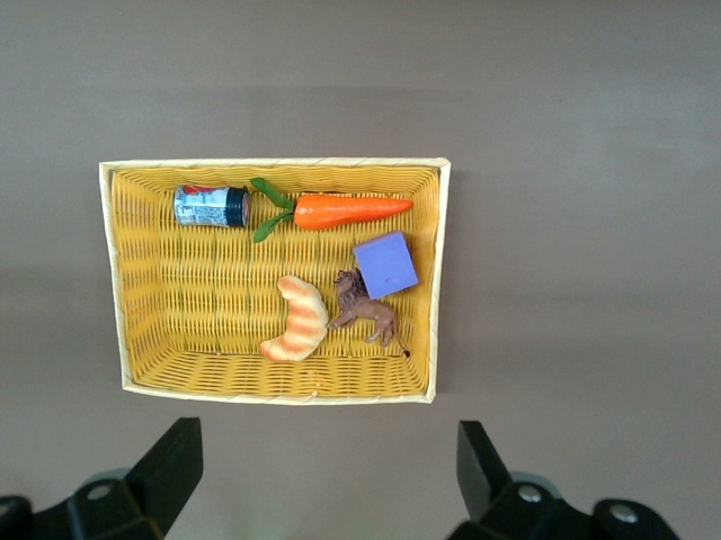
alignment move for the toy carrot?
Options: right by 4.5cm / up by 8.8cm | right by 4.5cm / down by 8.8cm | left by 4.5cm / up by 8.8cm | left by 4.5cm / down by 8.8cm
left by 4.5cm / up by 8.8cm
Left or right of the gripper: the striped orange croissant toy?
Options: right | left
left
